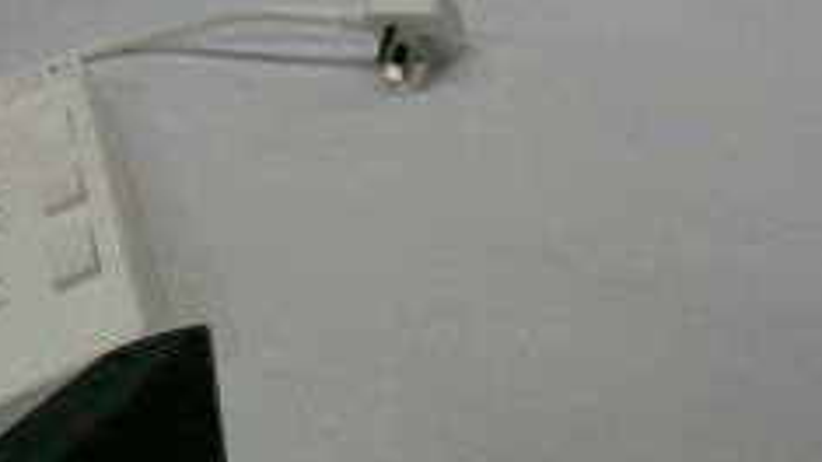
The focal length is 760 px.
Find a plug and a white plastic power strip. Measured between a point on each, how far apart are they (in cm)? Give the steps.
Plug: at (411, 12), depth ≈ 30.5 cm
White plastic power strip: at (8, 274), depth ≈ 23.8 cm
Gap in the image plane ≈ 16.1 cm
Depth gap = 30.5 − 23.8 = 6.7 cm
Straight-line distance = √(gap in the image plane² + depth gap²) = √(16.1² + 6.7²) = 17.4 cm
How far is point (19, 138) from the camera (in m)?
0.300
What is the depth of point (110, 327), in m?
0.213
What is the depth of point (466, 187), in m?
0.269
